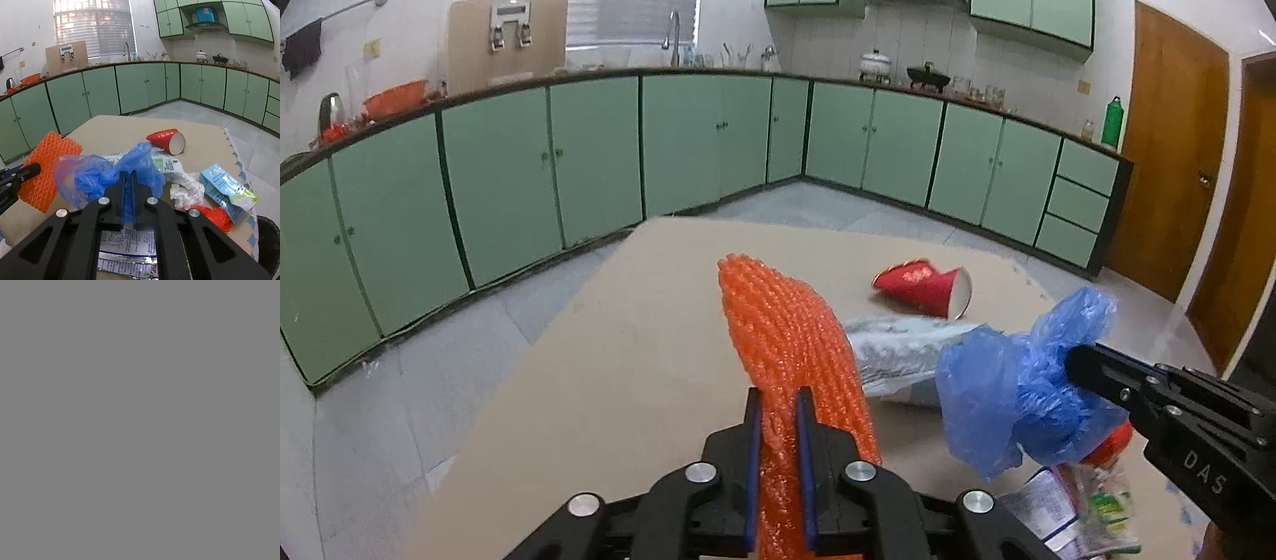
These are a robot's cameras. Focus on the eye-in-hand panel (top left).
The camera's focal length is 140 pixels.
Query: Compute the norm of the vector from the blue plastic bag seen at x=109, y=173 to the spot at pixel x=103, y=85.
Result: 163.7 centimetres
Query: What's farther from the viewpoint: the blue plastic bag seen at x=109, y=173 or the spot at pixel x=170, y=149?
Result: The spot at pixel x=170, y=149
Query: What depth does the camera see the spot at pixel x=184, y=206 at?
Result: 17.3 centimetres
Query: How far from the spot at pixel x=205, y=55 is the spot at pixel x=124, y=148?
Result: 251.7 centimetres
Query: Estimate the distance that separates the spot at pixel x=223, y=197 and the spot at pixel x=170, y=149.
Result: 16.4 centimetres
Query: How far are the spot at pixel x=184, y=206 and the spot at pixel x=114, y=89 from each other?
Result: 169.7 centimetres
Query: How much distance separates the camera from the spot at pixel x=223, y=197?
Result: 17.6 centimetres
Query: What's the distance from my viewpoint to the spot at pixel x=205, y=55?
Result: 189.0 centimetres
